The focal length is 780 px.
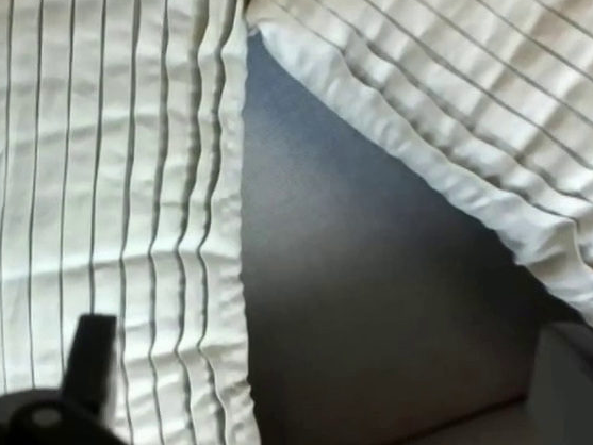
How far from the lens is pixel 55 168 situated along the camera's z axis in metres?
0.344

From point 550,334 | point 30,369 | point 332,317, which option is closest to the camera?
point 550,334

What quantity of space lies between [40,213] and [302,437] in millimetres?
254

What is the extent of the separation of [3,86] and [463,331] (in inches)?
12.52

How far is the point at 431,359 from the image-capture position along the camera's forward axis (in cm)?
51.2

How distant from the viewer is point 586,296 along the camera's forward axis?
37.6 cm

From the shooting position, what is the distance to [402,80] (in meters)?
0.374

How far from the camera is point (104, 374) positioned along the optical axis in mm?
127

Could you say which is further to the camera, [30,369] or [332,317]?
[332,317]

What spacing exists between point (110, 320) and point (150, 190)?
21.4 cm

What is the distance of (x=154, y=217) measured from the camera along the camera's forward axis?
356 millimetres

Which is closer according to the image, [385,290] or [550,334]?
[550,334]

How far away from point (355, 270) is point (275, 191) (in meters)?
0.071

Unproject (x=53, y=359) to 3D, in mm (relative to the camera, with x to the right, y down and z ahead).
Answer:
(-110, 62, 340)

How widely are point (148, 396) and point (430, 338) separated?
0.215 meters

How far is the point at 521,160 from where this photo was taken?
0.369 m

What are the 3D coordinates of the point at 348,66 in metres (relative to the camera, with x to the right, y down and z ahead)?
(0.023, -0.073, 0.383)

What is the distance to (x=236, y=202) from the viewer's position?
382 millimetres

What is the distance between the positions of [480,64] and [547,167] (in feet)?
0.176

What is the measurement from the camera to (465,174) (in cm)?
38.4

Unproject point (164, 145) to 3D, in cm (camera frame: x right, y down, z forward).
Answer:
(-6.0, -3.5, 35.4)

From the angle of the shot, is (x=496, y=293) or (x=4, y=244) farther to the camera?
(x=496, y=293)

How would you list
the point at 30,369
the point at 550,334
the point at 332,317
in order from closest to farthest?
the point at 550,334 → the point at 30,369 → the point at 332,317
